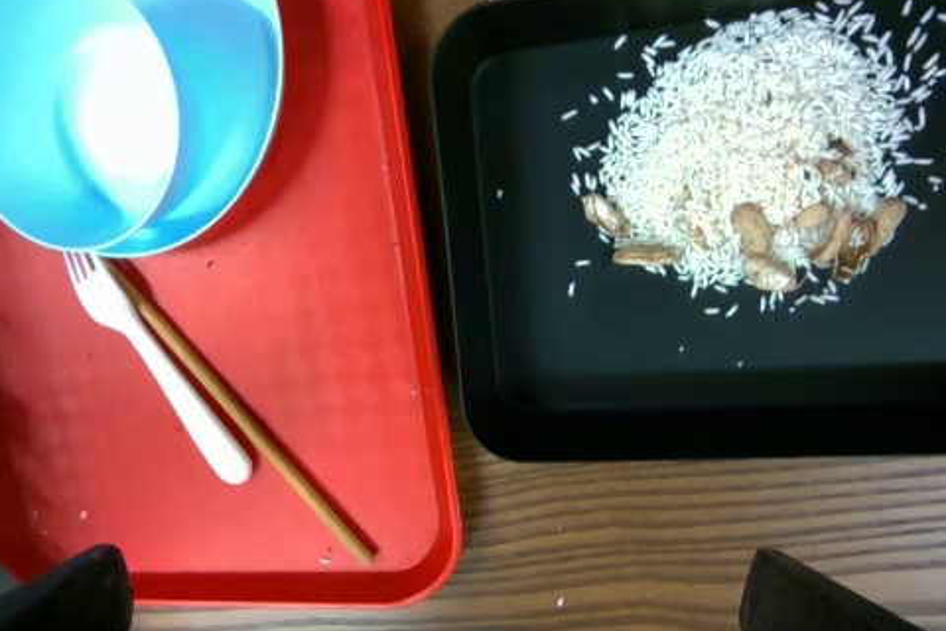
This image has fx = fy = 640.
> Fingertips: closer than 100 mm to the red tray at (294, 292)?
No
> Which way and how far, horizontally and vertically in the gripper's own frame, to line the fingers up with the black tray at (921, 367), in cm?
20.5 cm to the right / 5.0 cm down
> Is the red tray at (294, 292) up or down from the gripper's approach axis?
Down
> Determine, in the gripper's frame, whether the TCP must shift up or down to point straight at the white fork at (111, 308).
Down
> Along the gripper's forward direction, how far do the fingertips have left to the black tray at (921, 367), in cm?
Approximately 17.0 cm
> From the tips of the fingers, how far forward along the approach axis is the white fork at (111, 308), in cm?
Approximately 24.1 cm
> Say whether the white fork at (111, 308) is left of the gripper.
Yes
